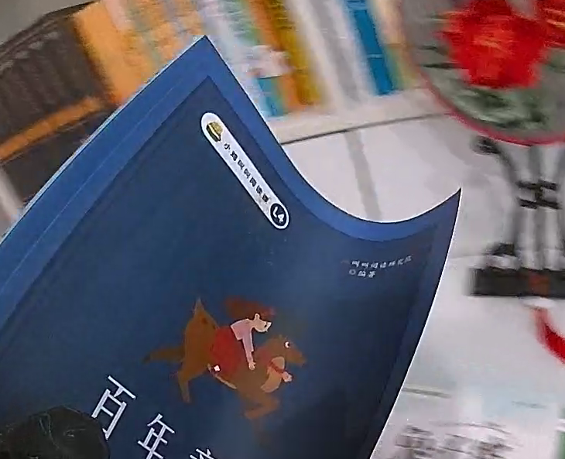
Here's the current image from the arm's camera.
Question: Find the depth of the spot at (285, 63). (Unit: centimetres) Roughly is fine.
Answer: 52

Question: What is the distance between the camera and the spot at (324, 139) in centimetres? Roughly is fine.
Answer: 51

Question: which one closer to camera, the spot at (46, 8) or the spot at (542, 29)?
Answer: spot at (542, 29)

